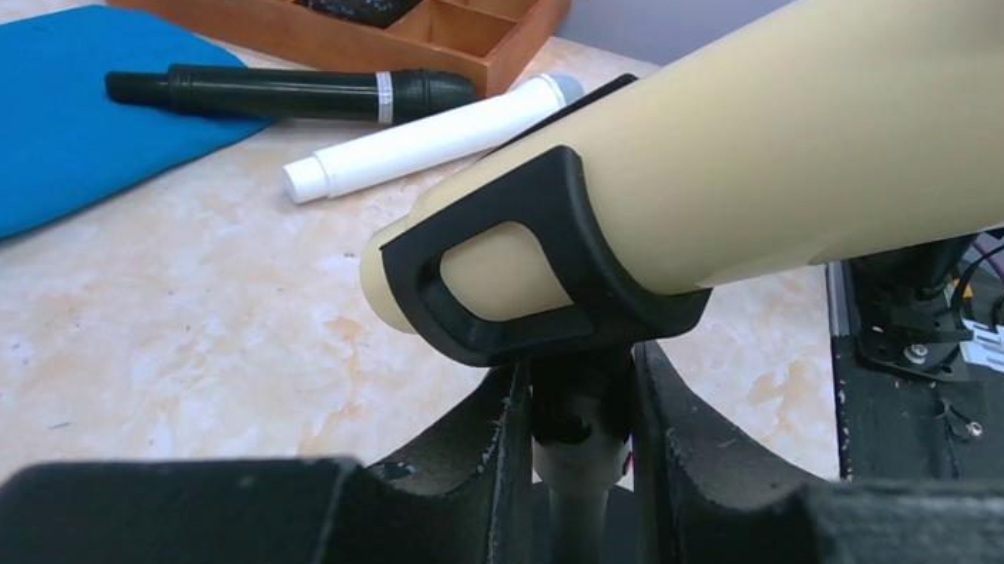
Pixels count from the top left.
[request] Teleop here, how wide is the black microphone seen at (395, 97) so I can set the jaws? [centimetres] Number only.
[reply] 3.2
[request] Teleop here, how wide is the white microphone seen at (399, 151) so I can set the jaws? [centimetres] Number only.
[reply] 3.3
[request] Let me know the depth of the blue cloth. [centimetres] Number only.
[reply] 36.0
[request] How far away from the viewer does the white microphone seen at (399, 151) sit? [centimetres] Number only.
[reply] 41.0
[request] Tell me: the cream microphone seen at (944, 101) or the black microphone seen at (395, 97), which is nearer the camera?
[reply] cream microphone
